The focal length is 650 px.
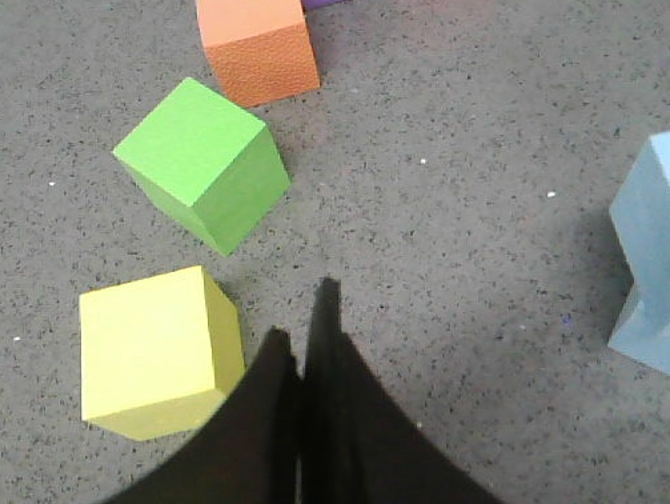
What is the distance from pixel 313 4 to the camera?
0.43 m

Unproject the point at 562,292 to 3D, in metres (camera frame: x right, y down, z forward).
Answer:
(0.115, 0.020, 0.337)

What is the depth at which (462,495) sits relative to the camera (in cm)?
7.2

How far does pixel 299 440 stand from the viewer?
4.51 inches

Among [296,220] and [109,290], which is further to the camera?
[296,220]

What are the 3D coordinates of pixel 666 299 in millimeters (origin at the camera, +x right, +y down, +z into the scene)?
(121, 17, 245)

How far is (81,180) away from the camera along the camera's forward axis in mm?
412

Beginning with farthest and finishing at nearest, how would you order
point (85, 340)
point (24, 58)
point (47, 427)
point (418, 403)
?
point (24, 58)
point (47, 427)
point (418, 403)
point (85, 340)

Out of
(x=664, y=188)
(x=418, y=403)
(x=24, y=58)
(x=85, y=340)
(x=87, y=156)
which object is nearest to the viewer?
(x=664, y=188)

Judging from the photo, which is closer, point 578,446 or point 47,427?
point 578,446

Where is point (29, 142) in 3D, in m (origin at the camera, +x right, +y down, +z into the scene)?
(-0.205, -0.074, 0.432)

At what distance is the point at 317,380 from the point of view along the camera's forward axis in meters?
0.11

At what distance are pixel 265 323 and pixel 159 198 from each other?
9.0 cm

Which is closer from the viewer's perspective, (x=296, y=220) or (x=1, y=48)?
(x=296, y=220)

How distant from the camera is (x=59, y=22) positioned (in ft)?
1.56

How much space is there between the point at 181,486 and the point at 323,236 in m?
0.30

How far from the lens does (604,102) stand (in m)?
0.38

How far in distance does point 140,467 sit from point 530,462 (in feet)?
0.62

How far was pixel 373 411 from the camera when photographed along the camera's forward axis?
9.0 centimetres

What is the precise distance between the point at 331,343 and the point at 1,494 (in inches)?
11.93

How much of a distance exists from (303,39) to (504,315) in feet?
0.62

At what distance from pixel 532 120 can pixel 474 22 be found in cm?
8.3

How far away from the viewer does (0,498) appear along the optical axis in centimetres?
33.5
